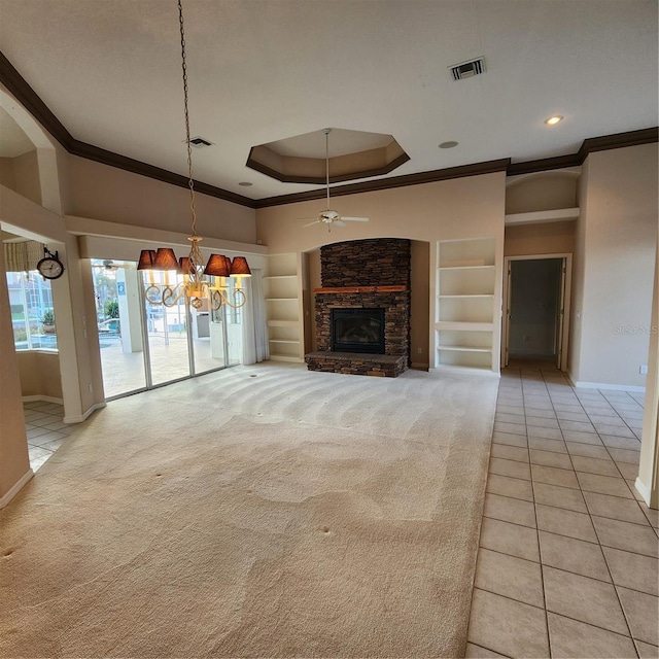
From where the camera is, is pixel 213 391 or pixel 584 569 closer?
pixel 584 569

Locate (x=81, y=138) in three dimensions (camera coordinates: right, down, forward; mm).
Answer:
(-3157, -2435, 4359)

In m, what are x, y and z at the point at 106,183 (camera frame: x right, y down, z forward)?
(-3.18, -2.08, 4.87)

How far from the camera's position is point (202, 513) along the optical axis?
2.47m

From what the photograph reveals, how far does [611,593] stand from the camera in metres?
1.78

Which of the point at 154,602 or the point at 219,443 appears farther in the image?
the point at 219,443

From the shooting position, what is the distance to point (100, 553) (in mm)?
2117

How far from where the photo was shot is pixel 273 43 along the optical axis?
2787 millimetres

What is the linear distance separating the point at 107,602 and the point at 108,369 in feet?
17.4

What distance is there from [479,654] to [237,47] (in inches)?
167

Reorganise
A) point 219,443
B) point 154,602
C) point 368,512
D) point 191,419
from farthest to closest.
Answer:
point 191,419 → point 219,443 → point 368,512 → point 154,602

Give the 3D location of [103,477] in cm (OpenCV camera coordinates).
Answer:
(-197, 129, 299)

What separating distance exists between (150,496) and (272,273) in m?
5.94

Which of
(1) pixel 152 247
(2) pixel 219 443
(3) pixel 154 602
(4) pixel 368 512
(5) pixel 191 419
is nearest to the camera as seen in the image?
(3) pixel 154 602

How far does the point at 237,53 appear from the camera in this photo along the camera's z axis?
2.89 meters

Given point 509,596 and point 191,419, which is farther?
point 191,419

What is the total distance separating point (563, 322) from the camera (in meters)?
6.28

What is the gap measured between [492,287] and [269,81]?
15.9ft

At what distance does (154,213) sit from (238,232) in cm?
195

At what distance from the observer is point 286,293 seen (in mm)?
7984

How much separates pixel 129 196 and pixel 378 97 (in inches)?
154

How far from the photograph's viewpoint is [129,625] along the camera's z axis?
1651 mm

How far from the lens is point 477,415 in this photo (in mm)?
4223
